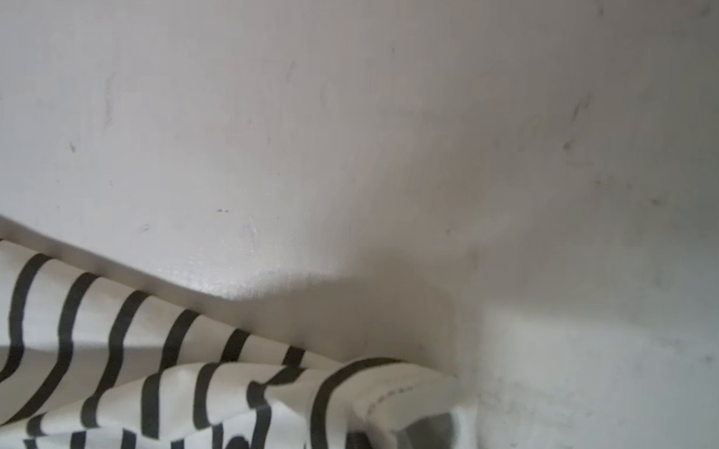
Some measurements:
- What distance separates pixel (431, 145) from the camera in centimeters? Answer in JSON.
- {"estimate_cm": 11.1}
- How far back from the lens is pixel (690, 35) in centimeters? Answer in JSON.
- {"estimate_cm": 10.4}
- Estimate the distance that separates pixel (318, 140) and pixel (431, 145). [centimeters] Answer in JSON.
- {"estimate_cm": 3.0}
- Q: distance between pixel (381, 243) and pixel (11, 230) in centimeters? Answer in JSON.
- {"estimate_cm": 12.8}
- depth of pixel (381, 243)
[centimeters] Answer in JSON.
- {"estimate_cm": 11.8}
